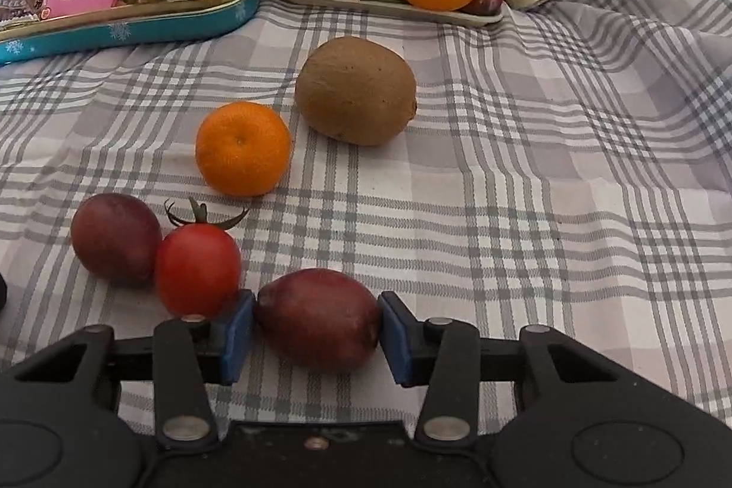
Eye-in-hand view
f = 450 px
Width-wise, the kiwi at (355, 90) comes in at 6 centimeters.
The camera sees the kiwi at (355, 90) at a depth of 20 centimeters.
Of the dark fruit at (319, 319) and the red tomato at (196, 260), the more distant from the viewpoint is the red tomato.
